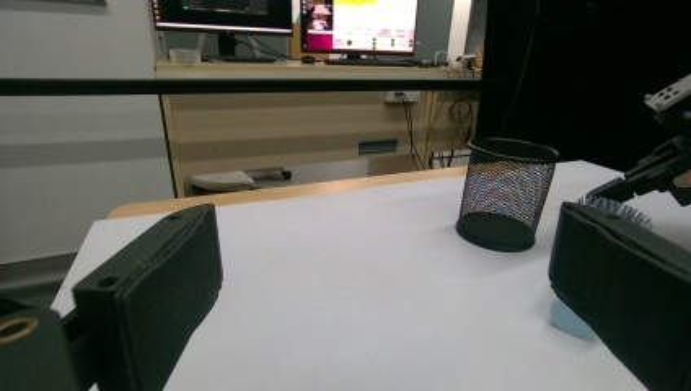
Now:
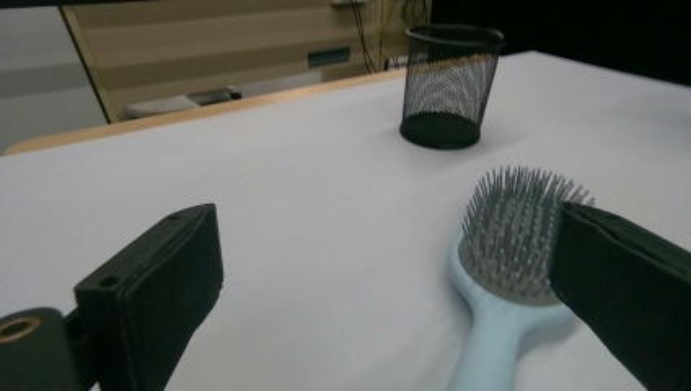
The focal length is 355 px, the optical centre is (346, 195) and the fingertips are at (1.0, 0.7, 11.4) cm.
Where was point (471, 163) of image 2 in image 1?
[527, 267]
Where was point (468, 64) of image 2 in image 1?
[525, 175]
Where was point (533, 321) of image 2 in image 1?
out of view
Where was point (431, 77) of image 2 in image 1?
[489, 183]
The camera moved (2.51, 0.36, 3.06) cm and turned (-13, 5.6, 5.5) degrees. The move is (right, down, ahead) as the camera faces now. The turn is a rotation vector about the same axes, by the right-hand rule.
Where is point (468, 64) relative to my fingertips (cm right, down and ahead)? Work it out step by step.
Same point in image 1: (525, 175)
Lens distortion: small
Without the rotation = (525, 175) rotated by (13, -5.6, -5.5) degrees = (484, 79)
Disparity in x = 484 - 468 = 16 px
Pixels from centre = 484 - 346 = 138 px
Depth = (focal length * move right - pixels from centre * move ahead) / disparity = (355 * 2.51 - 138 * 3.06) / 16 = (891.05 - 422.28) / 16 = 468.77 / 16 = 29.3 cm
Right of the camera: about 10.2 cm
Down from the camera: about -10.9 cm
Offset = (right, down, depth) - fingertips = (10.2, -10.9, 29.3) - (1.0, 0.7, 11.4) = (9.2, -11.6, 17.9) cm
Between the fingers? no
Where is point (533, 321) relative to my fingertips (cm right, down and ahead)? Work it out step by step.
Same point in image 1: out of view, so can't triangulate
Depth by eye: about 16.8 cm
Right of the camera: about 9.0 cm
Down from the camera: about 6.0 cm
Offset = (right, down, depth) - fingertips = (9.0, 6.0, 16.8) - (1.0, 0.7, 11.4) = (8.0, 5.3, 5.4) cm
Between the fingers? no
